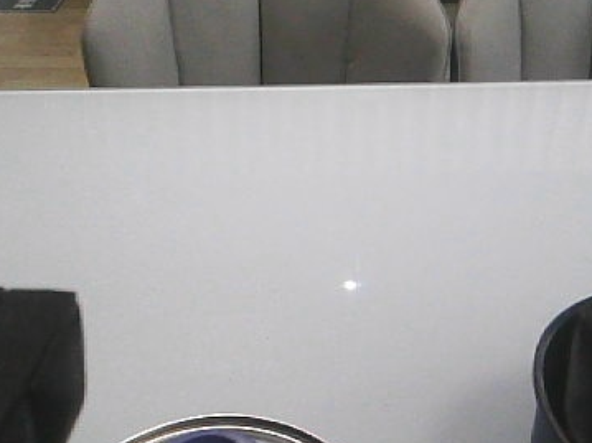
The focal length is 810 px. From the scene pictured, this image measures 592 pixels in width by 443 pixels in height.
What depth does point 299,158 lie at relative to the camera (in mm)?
745

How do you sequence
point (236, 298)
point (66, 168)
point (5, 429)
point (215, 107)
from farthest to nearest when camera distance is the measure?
point (215, 107) → point (66, 168) → point (236, 298) → point (5, 429)

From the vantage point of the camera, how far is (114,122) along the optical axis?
81.1cm

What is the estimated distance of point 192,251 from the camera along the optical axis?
2.024 ft

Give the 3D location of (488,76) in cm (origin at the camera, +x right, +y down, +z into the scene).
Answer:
(26.7, -20.1, 109.9)

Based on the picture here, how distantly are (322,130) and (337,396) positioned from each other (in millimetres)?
368

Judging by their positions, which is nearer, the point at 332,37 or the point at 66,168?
the point at 66,168

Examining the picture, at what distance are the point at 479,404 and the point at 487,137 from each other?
0.375m

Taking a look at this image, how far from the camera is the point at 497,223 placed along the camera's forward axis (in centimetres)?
65.0

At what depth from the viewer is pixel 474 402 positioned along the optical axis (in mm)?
474

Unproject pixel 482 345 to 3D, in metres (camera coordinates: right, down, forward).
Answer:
(0.119, 0.079, 0.520)

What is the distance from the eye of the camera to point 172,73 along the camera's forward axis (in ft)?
3.625

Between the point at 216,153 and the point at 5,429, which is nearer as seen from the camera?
the point at 5,429

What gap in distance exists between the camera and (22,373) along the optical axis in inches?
3.30

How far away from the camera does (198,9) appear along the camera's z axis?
1099 mm

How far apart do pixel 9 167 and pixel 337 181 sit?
0.951ft

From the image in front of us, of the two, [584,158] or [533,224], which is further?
[584,158]

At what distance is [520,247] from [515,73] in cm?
59.7

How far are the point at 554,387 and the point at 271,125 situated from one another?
1.568 ft

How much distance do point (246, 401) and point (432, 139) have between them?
389 millimetres

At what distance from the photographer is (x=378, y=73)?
1107mm

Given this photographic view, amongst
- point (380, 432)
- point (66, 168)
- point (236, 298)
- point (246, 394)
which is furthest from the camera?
point (66, 168)

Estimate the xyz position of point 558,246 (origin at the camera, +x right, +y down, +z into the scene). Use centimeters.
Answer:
(20.3, 1.9, 62.1)
